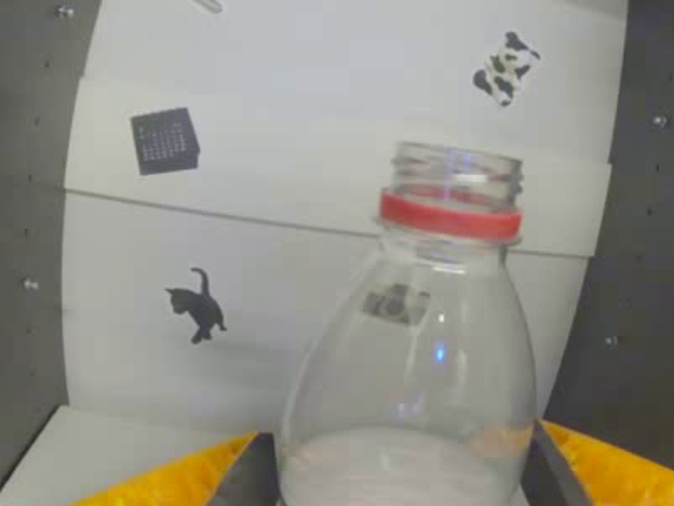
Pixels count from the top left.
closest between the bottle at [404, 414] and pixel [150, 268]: the bottle at [404, 414]
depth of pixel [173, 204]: 32.1 centimetres
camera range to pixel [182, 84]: 30.3 centimetres
